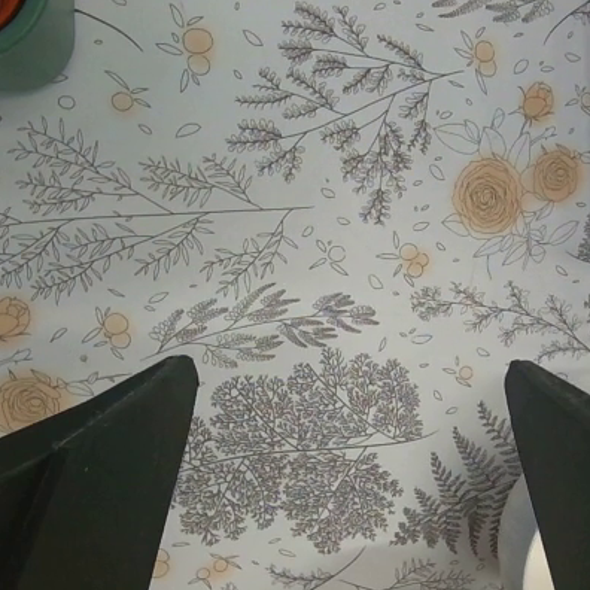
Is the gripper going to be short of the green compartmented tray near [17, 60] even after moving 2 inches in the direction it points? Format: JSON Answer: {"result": true}
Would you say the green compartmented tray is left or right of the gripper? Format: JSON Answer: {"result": "left"}
